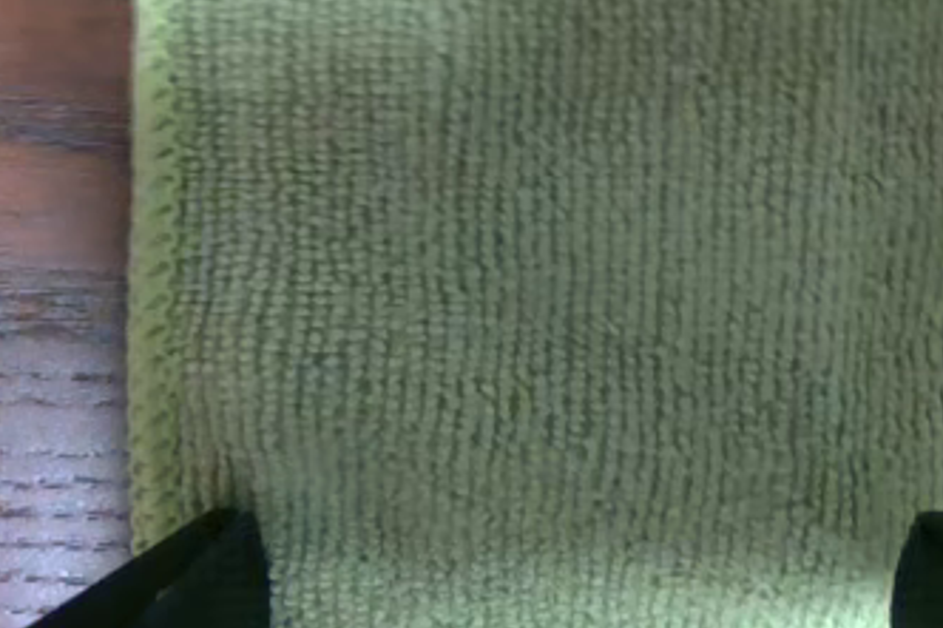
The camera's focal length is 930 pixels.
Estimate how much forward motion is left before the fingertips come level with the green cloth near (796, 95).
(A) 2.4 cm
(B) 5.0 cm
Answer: A
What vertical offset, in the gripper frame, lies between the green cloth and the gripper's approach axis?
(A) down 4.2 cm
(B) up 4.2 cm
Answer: B
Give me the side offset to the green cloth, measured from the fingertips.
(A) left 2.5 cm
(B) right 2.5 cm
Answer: B
